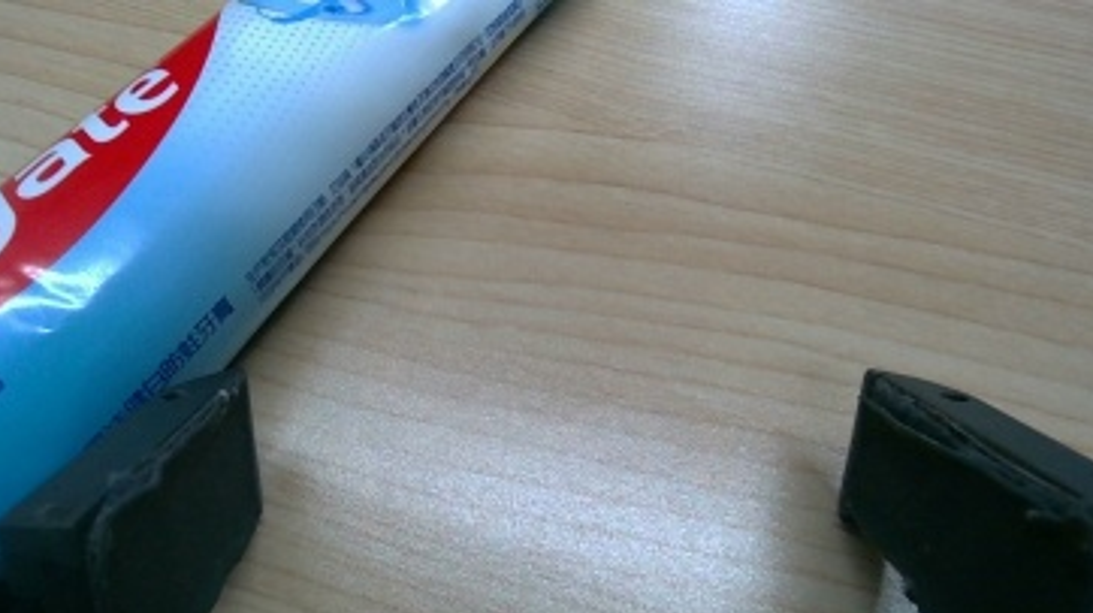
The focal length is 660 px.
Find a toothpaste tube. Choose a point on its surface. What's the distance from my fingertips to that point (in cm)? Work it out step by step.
Where the fingertips would meet: pixel (543, 400), depth ≈ 11.2 cm
Toothpaste tube: pixel (95, 291), depth ≈ 8.3 cm
Forward = object depth − fingertip depth = 8.3 − 11.2 = -2.9 cm
Right of the fingertips ≈ -5.9 cm
Down from the fingertips ≈ -1.5 cm
Total distance = √(forward² + right² + down²) = √((-2.9)² + (-5.9)² + (-1.5)²) = 6.7 cm
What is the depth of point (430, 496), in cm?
10.3
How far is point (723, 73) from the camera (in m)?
0.145
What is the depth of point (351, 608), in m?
0.096
